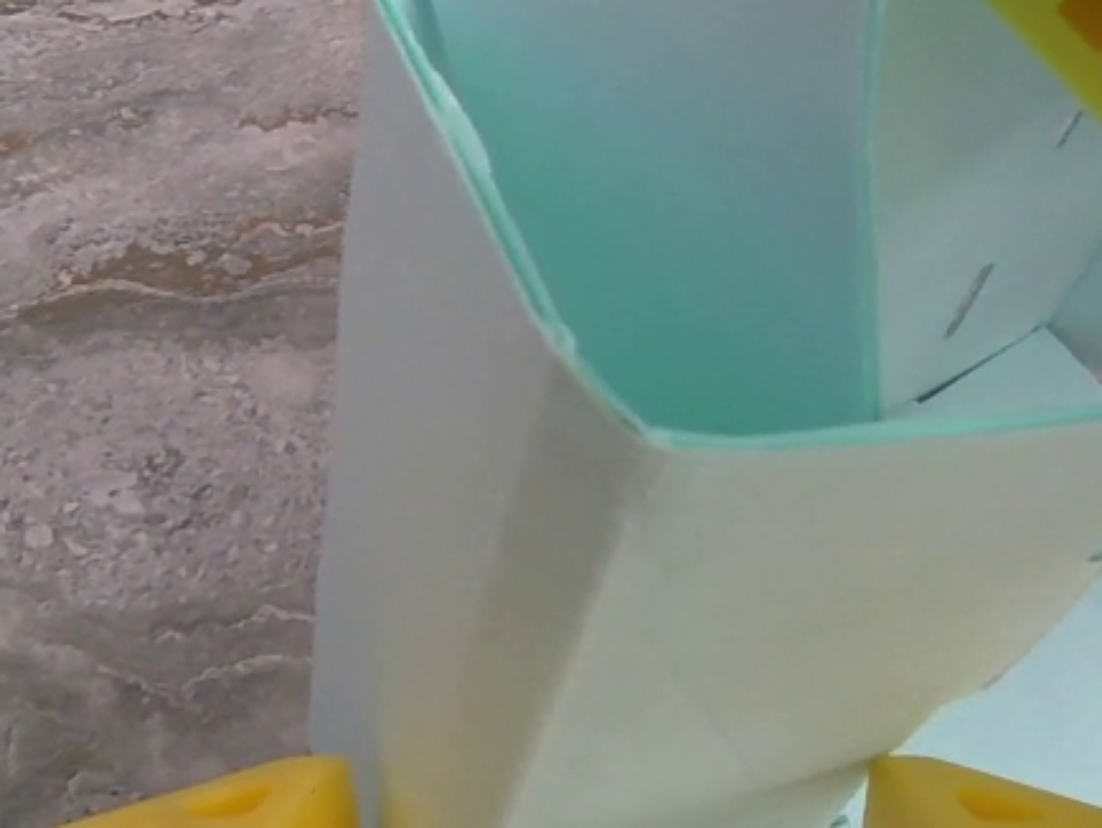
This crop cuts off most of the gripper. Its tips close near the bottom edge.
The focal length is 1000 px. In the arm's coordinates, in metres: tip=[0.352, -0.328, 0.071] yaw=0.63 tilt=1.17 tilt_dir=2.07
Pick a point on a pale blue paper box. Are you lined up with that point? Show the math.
Pale blue paper box: at (636, 590)
Spot straight below the gripper: (610, 813)
Gap right in the image ≈ -0.012 m (measured parallel to the ground, though from here the point appears right of the landing spot)
Gap up in the image ≈ -0.005 m (measured parallel to the ground, though from here the point appears above the landing spot)
Image right, in the arm's axes = (cos(yaw), sin(yaw)) = (cos(0.63), sin(0.63)) = (0.808, 0.589)
Image up, in the arm's axes = (-sin(yaw), cos(yaw)) = (-0.589, 0.808)
Move = gap right × image right + gap up × image up = -0.012 × (0.808, 0.589) + (-0.005) × (-0.589, 0.808) = (-0.007, -0.011) m
New position = tip + move = (0.352, -0.328) + (-0.007, -0.011) = (0.345, -0.339) m
Length of the move = √((-0.007)² + (-0.011)²) = 0.013 m
Lined up (within 0.02 m)? 0.013 < 0.02, so yes
